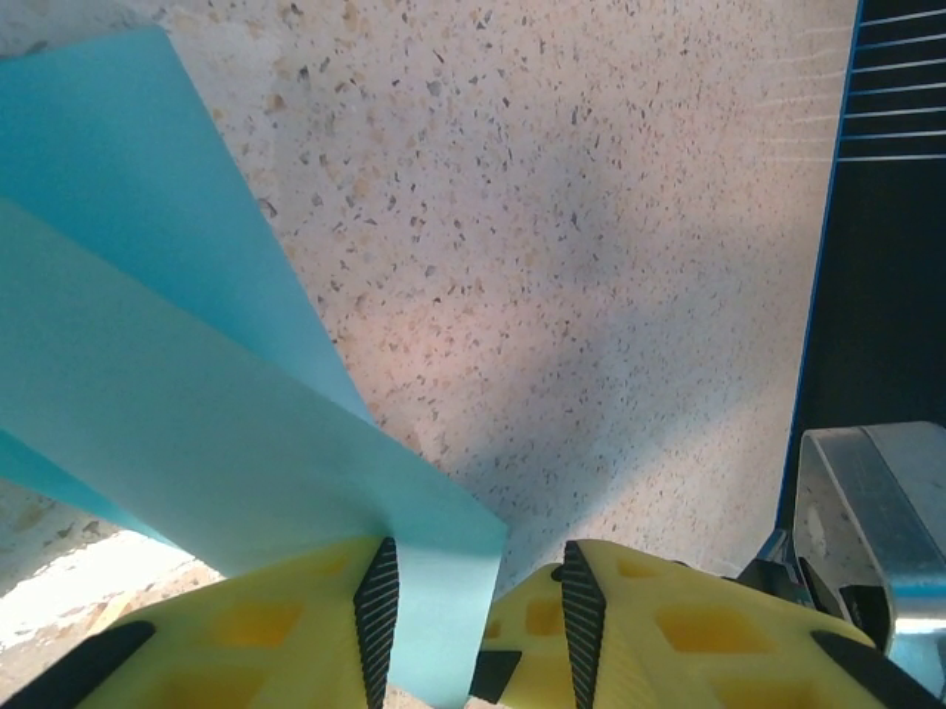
Depth-wise, along the approach, the paper located at x=116, y=155 lies in front of the fingers by 2.6 cm.
To point right at the paper located at x=116, y=155, I need to shift 5.8 cm to the left and 6.0 cm up.
